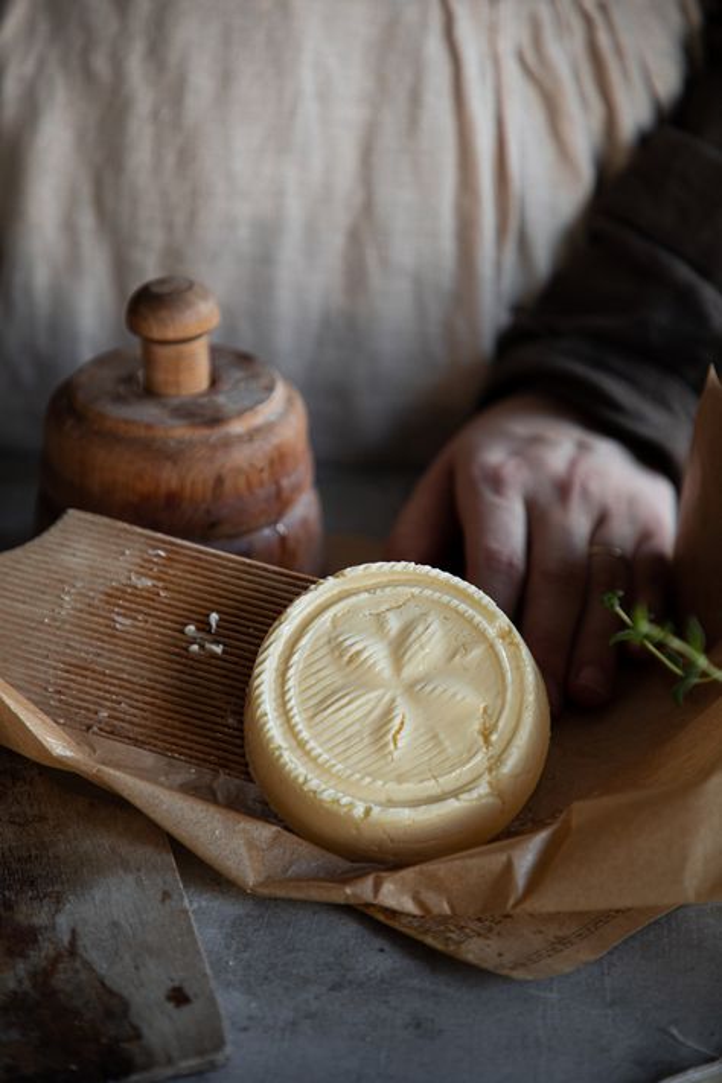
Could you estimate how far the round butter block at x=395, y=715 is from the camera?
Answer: The depth is 0.638 meters.
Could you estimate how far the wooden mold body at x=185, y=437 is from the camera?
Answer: The depth is 0.729 meters.
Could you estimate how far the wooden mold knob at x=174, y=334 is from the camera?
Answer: The depth is 0.725 meters.
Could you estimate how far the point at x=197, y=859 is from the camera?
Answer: The depth is 0.645 meters.
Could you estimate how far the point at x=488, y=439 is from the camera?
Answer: The depth is 0.813 meters.
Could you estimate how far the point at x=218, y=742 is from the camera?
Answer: The depth is 0.661 meters.
